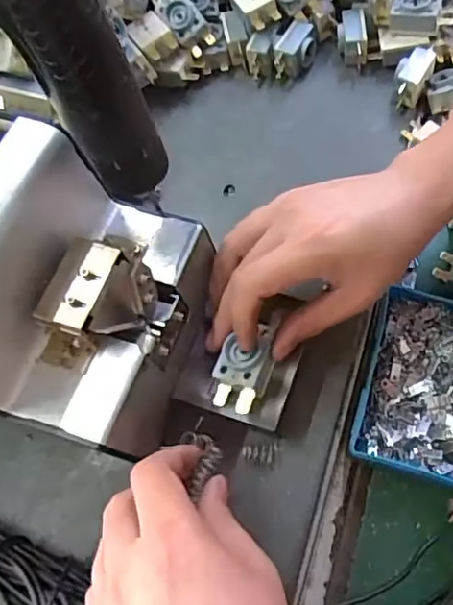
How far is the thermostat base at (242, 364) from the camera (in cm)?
31.8
